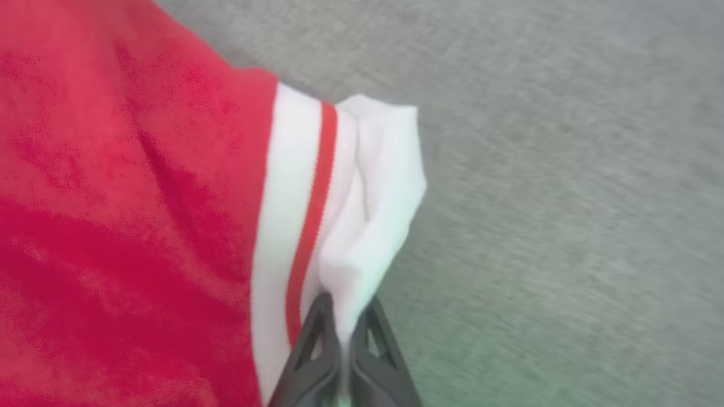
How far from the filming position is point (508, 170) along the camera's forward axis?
141mm

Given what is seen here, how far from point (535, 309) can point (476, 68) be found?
85 mm

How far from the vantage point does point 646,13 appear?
6.70 inches

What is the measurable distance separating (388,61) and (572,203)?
0.078 metres

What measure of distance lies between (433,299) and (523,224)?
0.038 metres

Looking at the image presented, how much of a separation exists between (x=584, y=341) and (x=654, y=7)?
13.5 cm

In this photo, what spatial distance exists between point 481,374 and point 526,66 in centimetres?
10.7

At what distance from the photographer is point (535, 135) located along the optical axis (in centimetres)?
14.6

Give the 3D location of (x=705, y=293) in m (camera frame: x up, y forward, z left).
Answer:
(-0.028, 0.133, -0.107)

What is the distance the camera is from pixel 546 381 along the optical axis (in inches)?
4.76

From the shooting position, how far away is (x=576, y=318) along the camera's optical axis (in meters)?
0.127

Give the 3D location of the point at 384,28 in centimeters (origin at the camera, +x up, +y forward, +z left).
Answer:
(6.4, 15.8, -0.8)

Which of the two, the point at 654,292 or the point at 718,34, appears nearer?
the point at 654,292

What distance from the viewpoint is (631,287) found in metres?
0.132

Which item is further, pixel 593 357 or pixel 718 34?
pixel 718 34

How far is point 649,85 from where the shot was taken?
0.520ft

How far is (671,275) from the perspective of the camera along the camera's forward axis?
134 mm

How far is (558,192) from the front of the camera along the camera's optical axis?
14.0 centimetres

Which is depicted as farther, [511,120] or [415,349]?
[511,120]

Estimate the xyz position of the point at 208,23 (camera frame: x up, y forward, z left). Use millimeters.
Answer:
(66, 154, 56)
